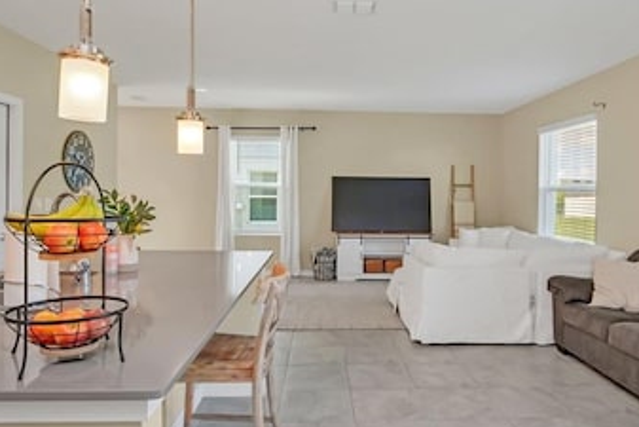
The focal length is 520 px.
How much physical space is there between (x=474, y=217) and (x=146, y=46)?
17.8 feet

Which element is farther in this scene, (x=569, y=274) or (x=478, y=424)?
(x=569, y=274)

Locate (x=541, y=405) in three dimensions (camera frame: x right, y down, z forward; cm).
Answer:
(133, 114, 307)

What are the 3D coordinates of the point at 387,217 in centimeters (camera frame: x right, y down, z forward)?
(105, 5, 788)

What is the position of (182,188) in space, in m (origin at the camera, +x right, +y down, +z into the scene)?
(-2.03, -0.38, 8.06)

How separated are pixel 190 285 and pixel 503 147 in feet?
22.3

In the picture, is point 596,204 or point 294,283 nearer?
point 596,204

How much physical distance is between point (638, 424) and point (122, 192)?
24.3 feet

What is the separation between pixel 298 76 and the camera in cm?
565

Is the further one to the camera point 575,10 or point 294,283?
point 294,283

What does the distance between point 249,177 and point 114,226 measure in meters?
5.85

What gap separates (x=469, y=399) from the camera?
10.4ft

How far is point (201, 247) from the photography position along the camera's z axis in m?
7.93

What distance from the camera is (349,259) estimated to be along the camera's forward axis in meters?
7.70

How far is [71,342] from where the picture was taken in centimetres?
125

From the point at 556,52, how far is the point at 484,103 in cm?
264

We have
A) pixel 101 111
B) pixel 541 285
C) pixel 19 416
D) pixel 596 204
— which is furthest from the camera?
pixel 596 204

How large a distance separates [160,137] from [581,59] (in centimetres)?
586

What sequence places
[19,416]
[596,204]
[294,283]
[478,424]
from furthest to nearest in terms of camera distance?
[294,283] → [596,204] → [478,424] → [19,416]

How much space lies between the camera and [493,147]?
26.6 ft

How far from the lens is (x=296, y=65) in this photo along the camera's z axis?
516 centimetres

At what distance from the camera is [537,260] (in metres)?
4.34

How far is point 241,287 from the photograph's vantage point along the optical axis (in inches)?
90.4
